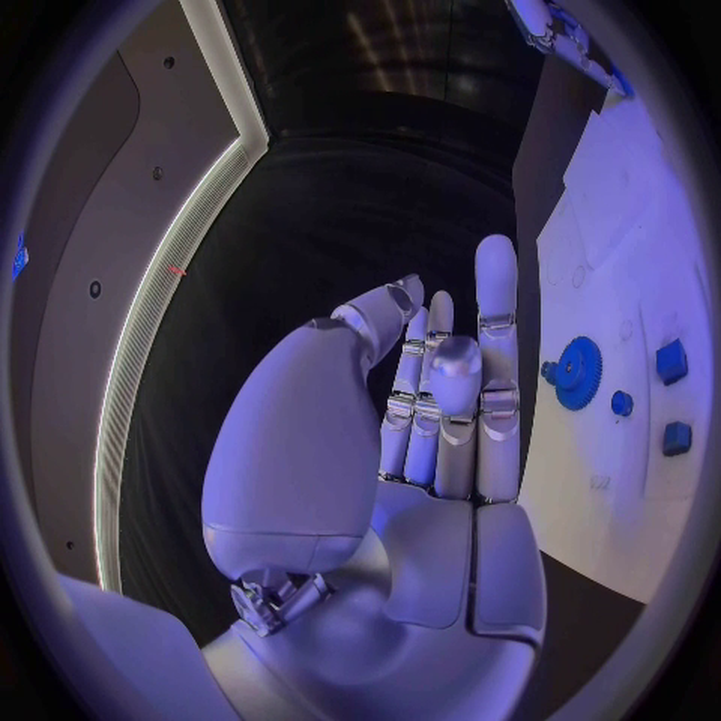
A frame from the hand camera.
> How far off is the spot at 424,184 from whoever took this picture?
Its depth is about 28.0 inches.
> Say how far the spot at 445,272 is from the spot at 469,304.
4.2 inches or so.
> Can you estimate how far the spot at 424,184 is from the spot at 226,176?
51.0 inches
